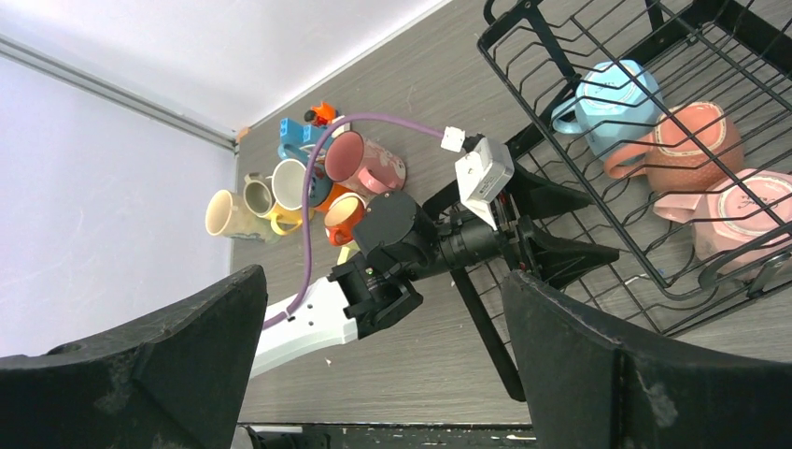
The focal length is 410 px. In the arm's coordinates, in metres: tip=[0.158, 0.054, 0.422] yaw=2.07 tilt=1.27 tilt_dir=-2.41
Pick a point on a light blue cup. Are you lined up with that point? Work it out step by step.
Light blue cup: at (603, 88)
Spot straight below the gripper: (604, 335)
Offset right in the image: about 0.060 m
Offset up in the image: about 0.223 m
Image right, in the arm's axes = (cos(yaw), sin(yaw)) = (cos(2.07), sin(2.07)) = (-0.479, 0.878)
Image up, in the arm's axes = (-sin(yaw), cos(yaw)) = (-0.878, -0.479)
Move = offset right * image right + offset up * image up = 0.060 * (-0.479, 0.878) + 0.223 * (-0.878, -0.479) = (-0.225, -0.054) m
Target = tip + move = (0.158, 0.054) + (-0.225, -0.054) = (-0.067, 0.000) m
Length of the move = sqrt((-0.225)^2 + (-0.054)^2) = 0.231 m
Lined up (within 0.02 m)? 0.231 >= 0.02, so no
